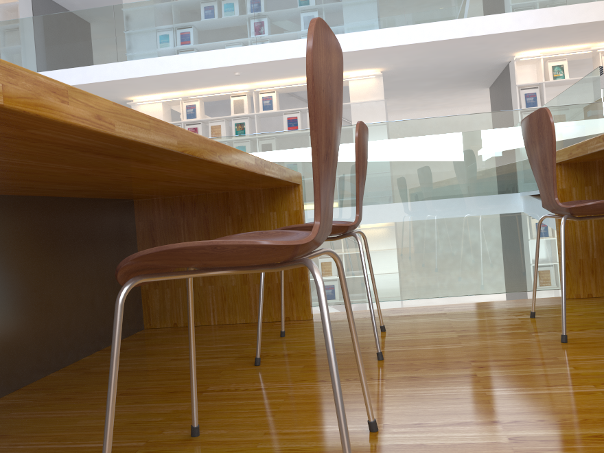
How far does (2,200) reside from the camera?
5.68 ft

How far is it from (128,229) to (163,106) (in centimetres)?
674

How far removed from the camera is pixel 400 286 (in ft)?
8.53

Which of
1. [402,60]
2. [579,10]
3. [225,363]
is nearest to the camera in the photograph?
[225,363]

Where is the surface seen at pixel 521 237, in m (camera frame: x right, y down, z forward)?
(0.92, 0.05, 2.56)

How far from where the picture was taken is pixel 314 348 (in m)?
1.96

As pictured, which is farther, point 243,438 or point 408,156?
point 408,156

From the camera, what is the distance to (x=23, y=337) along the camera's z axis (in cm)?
178

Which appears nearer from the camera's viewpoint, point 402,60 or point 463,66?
point 402,60

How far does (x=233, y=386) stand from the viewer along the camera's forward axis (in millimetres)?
1589

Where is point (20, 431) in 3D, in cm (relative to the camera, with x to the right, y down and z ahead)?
(-63, 46, 136)

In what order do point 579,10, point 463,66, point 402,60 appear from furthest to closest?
1. point 463,66
2. point 402,60
3. point 579,10

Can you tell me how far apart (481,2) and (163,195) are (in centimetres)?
583

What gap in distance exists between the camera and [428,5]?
23.5 ft

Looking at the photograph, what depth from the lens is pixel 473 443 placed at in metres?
1.08

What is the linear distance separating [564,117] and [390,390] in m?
1.65

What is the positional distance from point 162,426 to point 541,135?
4.46ft

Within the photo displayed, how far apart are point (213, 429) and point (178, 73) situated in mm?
6883

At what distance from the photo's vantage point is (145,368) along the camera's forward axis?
187 centimetres

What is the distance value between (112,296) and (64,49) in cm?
653

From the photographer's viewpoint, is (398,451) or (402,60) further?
(402,60)

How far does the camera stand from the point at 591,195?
8.10ft

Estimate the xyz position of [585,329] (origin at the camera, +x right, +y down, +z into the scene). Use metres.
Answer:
(0.89, 0.32, 1.91)
